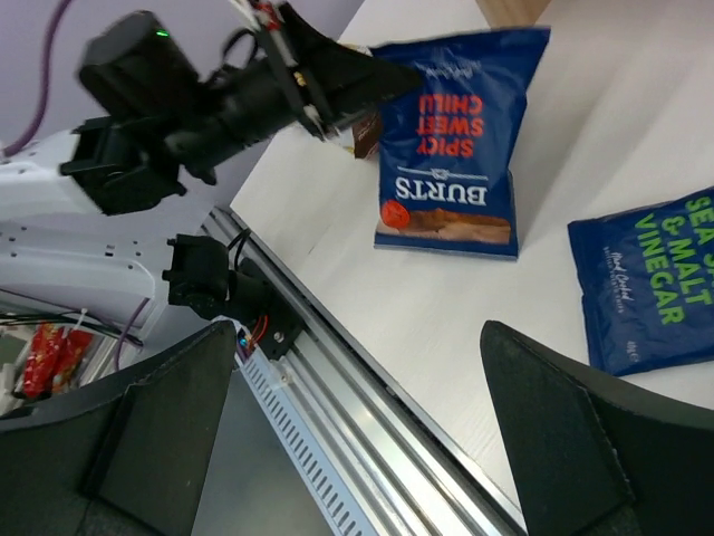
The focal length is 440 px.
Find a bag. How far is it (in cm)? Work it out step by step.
Pixel: (450, 133)
Edge pixels: (443, 250), (461, 35)
Apparent size = sqrt((461 - 443)^2 + (250 - 35)^2) = 216 px
Real size: about 18.2 cm
Distance = focal length * real size / apparent size = 440 * 18.2 / 216 = 37.1 cm
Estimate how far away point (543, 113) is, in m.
0.44
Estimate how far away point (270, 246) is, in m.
0.68
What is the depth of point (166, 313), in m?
0.81
